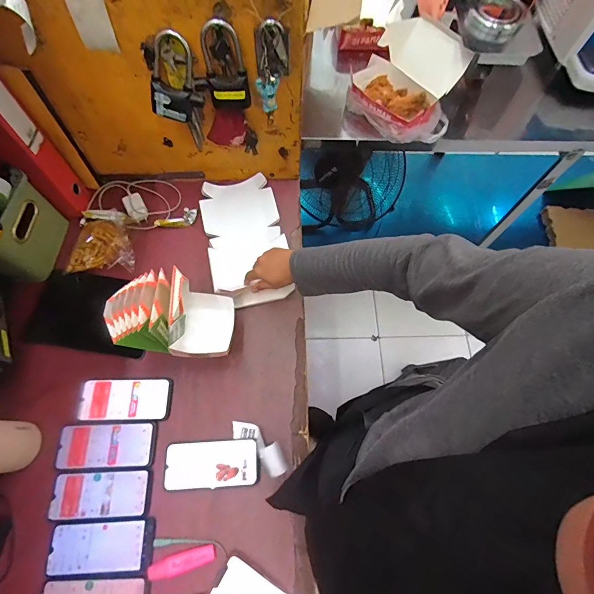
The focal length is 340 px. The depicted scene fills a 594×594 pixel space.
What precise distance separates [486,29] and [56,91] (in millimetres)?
908

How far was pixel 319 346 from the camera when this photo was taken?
1.513m

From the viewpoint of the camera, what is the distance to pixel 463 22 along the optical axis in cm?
75.9

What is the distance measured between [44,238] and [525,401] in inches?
33.50

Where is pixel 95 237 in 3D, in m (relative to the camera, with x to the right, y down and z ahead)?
(-0.451, -0.134, 0.762)

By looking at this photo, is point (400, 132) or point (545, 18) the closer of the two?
point (400, 132)

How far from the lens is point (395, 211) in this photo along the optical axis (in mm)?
1721

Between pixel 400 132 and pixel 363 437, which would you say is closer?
pixel 363 437

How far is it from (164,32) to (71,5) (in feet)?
0.422

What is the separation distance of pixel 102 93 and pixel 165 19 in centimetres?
19.8

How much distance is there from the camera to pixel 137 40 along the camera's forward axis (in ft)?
1.811

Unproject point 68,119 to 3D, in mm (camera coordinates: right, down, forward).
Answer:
(-450, -350, 670)

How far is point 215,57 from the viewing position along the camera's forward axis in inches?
22.21

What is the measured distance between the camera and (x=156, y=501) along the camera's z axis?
1.933 feet

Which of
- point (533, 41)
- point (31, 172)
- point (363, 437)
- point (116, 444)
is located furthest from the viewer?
point (533, 41)

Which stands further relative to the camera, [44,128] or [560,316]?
[44,128]

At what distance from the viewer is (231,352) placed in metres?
0.683

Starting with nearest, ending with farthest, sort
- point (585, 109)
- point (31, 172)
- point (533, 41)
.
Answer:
point (31, 172), point (533, 41), point (585, 109)

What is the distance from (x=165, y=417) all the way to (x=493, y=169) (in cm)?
141.8

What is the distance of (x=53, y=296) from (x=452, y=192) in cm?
152.3

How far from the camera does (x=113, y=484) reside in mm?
594

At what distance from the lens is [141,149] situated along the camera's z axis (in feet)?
2.481

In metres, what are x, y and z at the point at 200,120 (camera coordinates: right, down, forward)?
(-0.197, -0.361, 0.696)
